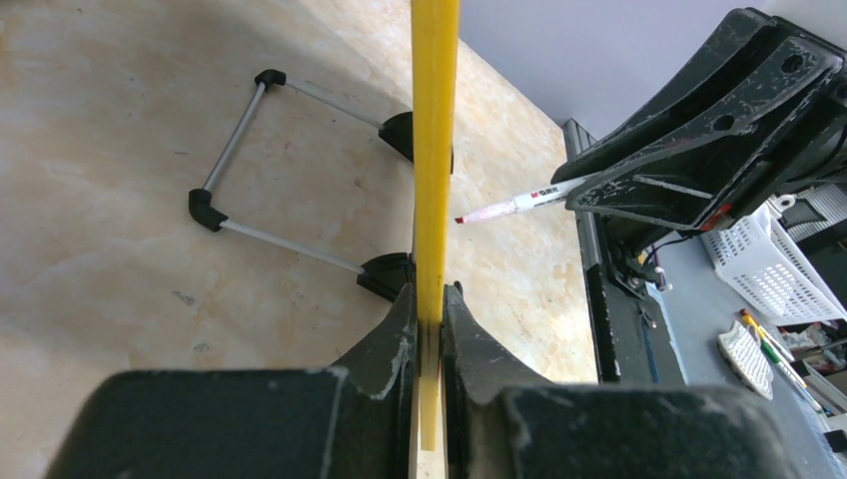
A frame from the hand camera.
Determine whether the gripper is lined up with the marker at column 548, row 195 to a tolerance of 5 cm.
nope

please estimate depth for the marker at column 548, row 195
Tell me briefly.
22.9 cm or so.

